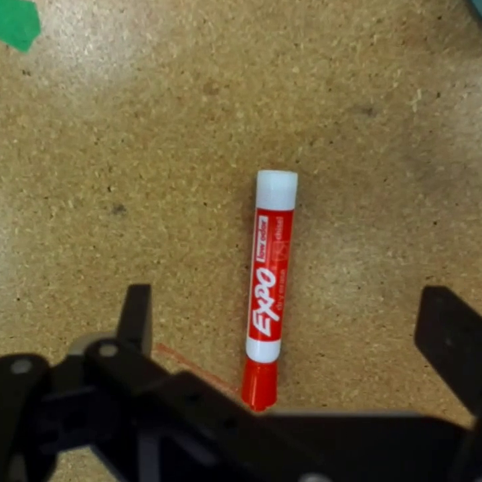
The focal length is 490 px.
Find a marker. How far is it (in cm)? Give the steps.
Location: (269, 274)
Opposite edges: (252, 289), (285, 292)
Apparent size = √((285 - 252)² + (292 - 289)²) = 33 px
True size ≈ 1.6 cm
Distance = focal length · true size / apparent size = 490 · 1.6 / 33 = 23.8 cm
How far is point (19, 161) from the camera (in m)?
0.23
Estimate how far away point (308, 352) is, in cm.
26.3
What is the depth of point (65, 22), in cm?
21.5
